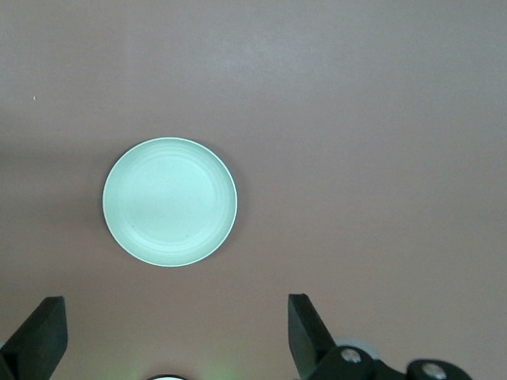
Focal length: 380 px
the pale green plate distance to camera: 25.3 inches
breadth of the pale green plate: 8.8 inches
